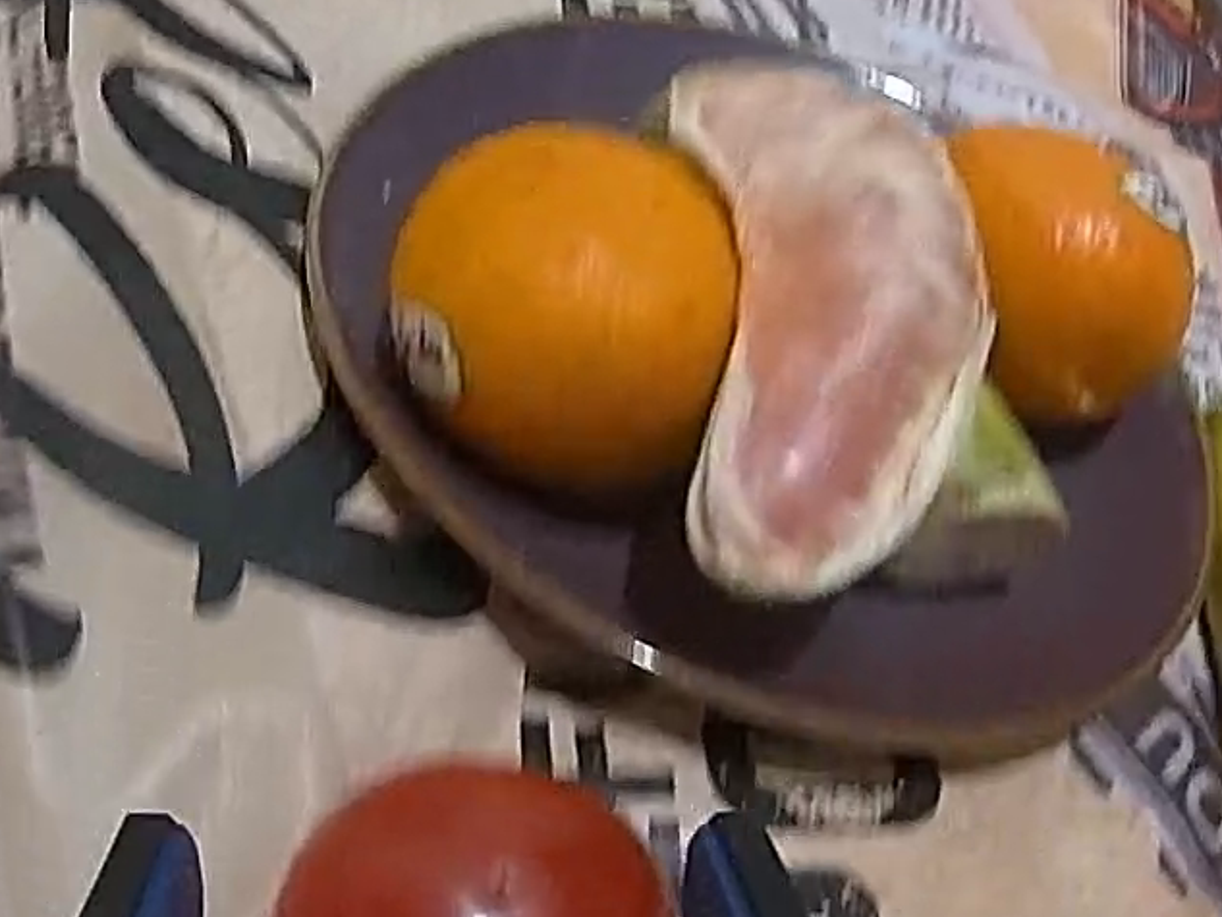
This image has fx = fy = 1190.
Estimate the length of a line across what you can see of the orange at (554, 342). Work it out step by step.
Real size: about 5.8 cm
Edge pixels: (529, 483), (594, 128)
Apparent size = sqrt((594 - 529)^2 + (483 - 128)^2) = 361 px
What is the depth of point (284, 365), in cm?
20.1
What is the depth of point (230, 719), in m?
0.17
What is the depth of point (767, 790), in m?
0.18
